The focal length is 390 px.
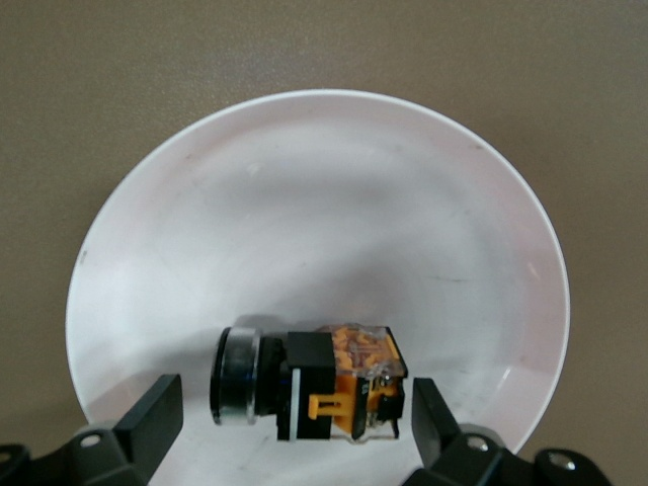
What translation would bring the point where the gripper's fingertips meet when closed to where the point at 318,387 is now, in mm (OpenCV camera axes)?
(8, -14, -37)

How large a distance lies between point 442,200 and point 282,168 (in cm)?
6.2

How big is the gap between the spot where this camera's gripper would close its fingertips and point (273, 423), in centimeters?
2.4

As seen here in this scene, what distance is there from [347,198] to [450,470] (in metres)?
0.09

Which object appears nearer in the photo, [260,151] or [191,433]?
[260,151]

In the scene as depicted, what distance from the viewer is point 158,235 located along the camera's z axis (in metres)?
0.14

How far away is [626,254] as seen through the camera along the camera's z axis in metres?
0.17

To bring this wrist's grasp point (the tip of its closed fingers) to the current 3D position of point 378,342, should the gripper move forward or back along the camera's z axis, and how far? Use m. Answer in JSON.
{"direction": "back", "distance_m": 0.022}

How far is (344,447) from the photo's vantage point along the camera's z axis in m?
0.18

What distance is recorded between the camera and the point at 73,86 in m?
0.13

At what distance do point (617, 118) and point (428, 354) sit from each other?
12.0cm

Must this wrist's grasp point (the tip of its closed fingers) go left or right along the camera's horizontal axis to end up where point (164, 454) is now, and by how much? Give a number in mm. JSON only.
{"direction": "left", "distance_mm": 45}

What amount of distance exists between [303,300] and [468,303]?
0.07 m

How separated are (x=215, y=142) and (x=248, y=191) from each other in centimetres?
2.2

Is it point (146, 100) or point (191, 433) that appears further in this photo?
point (191, 433)

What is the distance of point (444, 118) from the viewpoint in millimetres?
125

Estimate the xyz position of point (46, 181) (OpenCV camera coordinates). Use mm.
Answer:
(-102, -23, 141)

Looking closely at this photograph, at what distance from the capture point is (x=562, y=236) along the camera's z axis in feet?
0.53

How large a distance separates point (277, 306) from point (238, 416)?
0.04m

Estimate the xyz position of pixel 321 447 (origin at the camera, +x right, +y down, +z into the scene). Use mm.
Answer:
(-2, 92, 176)

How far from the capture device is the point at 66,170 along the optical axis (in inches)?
5.55

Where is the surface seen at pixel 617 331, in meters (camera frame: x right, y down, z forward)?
(0.131, 0.039, 0.175)

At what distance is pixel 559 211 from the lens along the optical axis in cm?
15.9

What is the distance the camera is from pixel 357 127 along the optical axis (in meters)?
0.14
